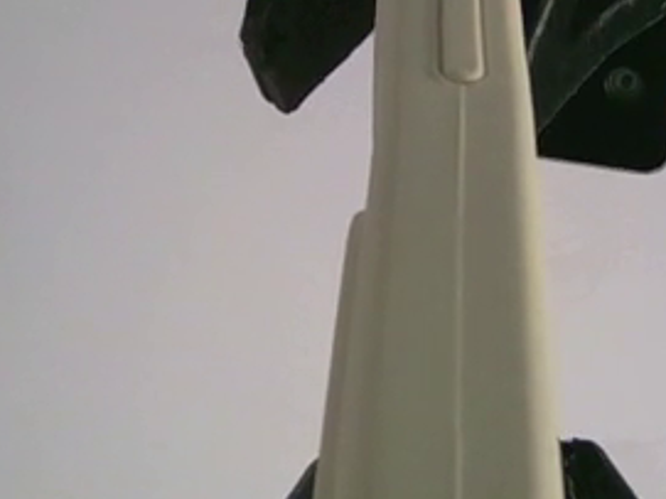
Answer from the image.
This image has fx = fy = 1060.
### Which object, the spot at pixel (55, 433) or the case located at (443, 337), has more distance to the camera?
The spot at pixel (55, 433).

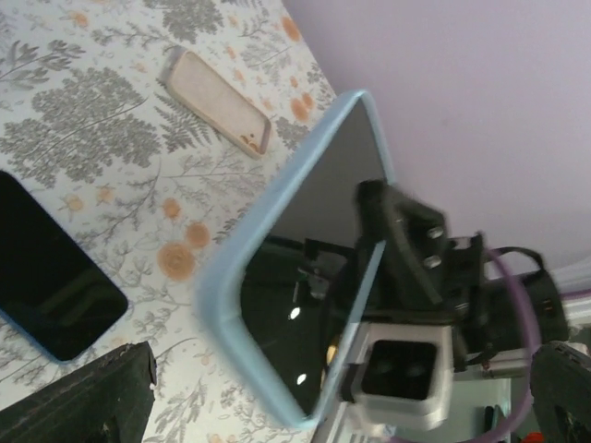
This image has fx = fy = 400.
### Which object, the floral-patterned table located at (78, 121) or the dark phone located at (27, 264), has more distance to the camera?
The floral-patterned table.

